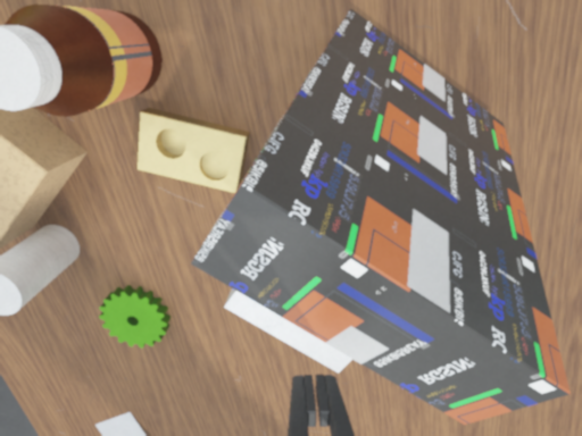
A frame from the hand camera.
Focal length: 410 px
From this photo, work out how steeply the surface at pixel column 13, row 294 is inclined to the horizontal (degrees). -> 1 deg.
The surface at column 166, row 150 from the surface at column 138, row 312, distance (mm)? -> 132 mm.
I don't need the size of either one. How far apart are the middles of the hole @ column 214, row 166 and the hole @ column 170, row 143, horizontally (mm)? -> 29 mm.
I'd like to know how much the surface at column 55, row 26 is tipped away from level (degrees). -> 62 deg.
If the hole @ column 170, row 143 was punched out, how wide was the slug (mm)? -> 19 mm.
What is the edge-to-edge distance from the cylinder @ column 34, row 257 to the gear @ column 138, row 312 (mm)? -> 36 mm.
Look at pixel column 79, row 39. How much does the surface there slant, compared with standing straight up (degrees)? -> 28 deg.
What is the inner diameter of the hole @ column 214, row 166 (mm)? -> 19 mm.
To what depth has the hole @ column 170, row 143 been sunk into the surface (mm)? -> 9 mm.
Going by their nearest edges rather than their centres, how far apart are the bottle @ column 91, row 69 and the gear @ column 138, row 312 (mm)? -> 142 mm.
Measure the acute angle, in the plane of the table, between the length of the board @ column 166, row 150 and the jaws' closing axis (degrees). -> 12 deg.
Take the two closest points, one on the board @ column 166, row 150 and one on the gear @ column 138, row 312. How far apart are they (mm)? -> 99 mm.
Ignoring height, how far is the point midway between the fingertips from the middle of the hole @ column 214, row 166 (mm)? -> 70 mm.
